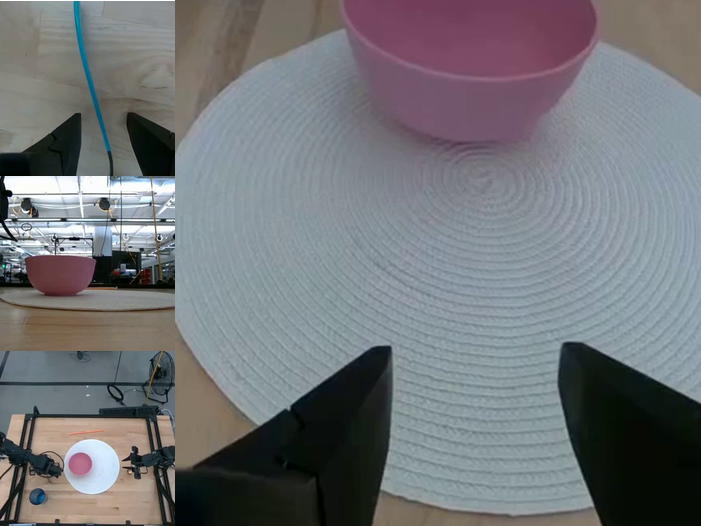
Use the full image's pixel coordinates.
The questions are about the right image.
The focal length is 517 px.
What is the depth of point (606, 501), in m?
0.084
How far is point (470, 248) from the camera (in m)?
0.284
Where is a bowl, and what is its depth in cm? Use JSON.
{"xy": [470, 50], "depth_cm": 36.2}
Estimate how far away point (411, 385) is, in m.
0.238
